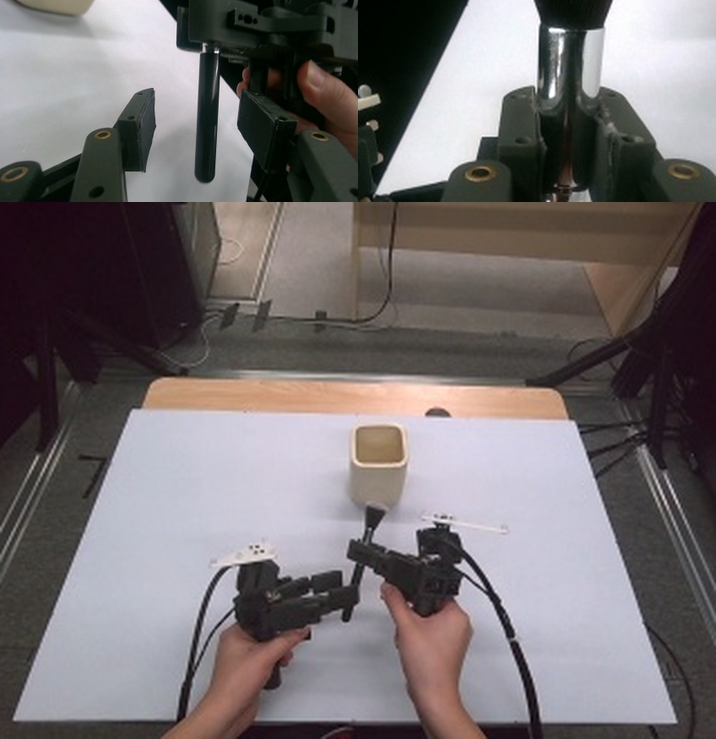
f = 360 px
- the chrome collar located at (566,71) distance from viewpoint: 3.5 inches
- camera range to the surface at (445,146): 15.0 inches
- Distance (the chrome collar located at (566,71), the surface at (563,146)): 0.7 inches
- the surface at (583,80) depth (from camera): 3.5 inches
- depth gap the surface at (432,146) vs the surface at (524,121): 12.5 inches
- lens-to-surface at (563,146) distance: 3.6 inches
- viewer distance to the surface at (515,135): 3.1 inches
